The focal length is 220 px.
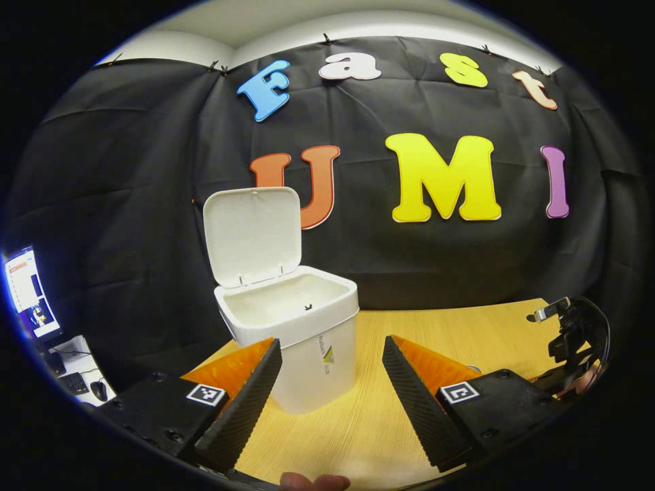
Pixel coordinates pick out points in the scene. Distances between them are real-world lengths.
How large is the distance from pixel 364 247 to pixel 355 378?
1.297 ft

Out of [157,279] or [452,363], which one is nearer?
[452,363]

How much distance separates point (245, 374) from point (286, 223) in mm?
347

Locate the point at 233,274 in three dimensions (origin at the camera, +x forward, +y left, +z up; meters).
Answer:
(0.365, 0.171, -0.058)

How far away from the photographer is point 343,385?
0.330m

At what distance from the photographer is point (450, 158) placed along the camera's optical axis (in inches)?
19.68

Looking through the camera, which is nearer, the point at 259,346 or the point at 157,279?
the point at 259,346

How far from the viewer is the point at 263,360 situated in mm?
106

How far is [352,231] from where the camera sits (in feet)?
2.026

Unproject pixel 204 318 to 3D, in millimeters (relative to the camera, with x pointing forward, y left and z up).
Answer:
(756, 515, -341)

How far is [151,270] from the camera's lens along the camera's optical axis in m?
0.601

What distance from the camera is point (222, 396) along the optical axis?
6.0 cm

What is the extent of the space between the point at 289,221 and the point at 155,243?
1.925 ft

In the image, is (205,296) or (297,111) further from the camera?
(205,296)

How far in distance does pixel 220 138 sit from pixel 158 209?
0.377m

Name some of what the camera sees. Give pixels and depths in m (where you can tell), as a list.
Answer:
- white desktop bin (311, 341): 0.258 m
- lit monitor (27, 294)
- wooden table (434, 333): 0.505 m

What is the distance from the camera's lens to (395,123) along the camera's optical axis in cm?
52.5

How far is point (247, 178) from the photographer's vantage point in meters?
0.685
